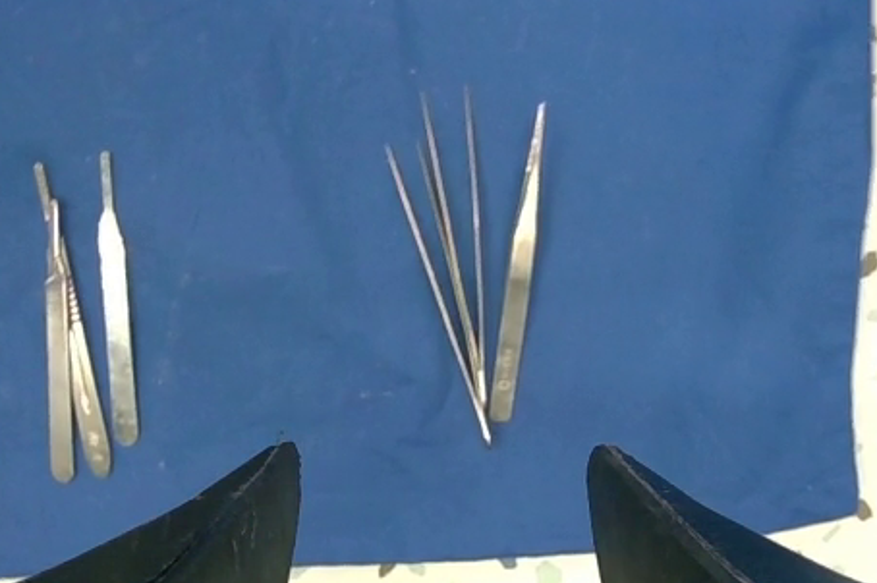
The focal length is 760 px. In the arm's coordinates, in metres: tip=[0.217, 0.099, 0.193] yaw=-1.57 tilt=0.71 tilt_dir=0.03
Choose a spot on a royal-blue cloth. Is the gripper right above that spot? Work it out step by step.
Royal-blue cloth: at (244, 47)
Going straight down, the gripper lands at: (457, 347)
Error right in the picture ~ -0.085 m
Error up in the picture ~ 0.120 m
Picture right, in the arm's axes = (cos(yaw), sin(yaw)) = (cos(-1.57), sin(-1.57)) = (0.001, -1.000)
Picture up, in the arm's axes = (-sin(yaw), cos(yaw)) = (1.000, 0.001)
Move = error right * picture right + error up * picture up = -0.085 * (0.001, -1.000) + 0.120 * (1.000, 0.001) = (0.120, 0.085) m
Target = tip + move = (0.217, 0.099) + (0.120, 0.085) = (0.337, 0.184) m
Distance to move = sqrt(0.120**2 + 0.085**2) = 0.147 m
Lined up (within 0.02 m)? 0.147 >= 0.02, so no
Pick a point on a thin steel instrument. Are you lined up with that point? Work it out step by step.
Thin steel instrument: at (122, 400)
Going straight down, the gripper lands at: (457, 347)
Error right in the picture ~ -0.147 m
Error up in the picture ~ -0.025 m
Picture right, in the arm's axes = (cos(yaw), sin(yaw)) = (cos(-1.57), sin(-1.57)) = (0.001, -1.000)
Picture up, in the arm's axes = (-sin(yaw), cos(yaw)) = (1.000, 0.001)
Move = error right * picture right + error up * picture up = -0.147 * (0.001, -1.000) + (-0.025) * (1.000, 0.001) = (-0.025, 0.147) m
Target = tip + move = (0.217, 0.099) + (-0.025, 0.147) = (0.192, 0.246) m
Distance to move = sqrt((-0.025)**2 + 0.147**2) = 0.149 m
Lined up (within 0.02 m)? 0.149 >= 0.02, so no
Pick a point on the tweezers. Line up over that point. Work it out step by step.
Tweezers: at (526, 215)
Going straight down, the gripper lands at: (457, 347)
Error right in the picture ~ 0.028 m
Error up in the picture ~ 0.055 m
Picture right, in the arm's axes = (cos(yaw), sin(yaw)) = (cos(-1.57), sin(-1.57)) = (0.001, -1.000)
Picture up, in the arm's axes = (-sin(yaw), cos(yaw)) = (1.000, 0.001)
Move = error right * picture right + error up * picture up = 0.028 * (0.001, -1.000) + 0.055 * (1.000, 0.001) = (0.055, -0.028) m
Target = tip + move = (0.217, 0.099) + (0.055, -0.028) = (0.272, 0.071) m
Distance to move = sqrt(0.055**2 + (-0.028)**2) = 0.062 m
Lined up already (within 0.02 m)? 0.062 >= 0.02, so no
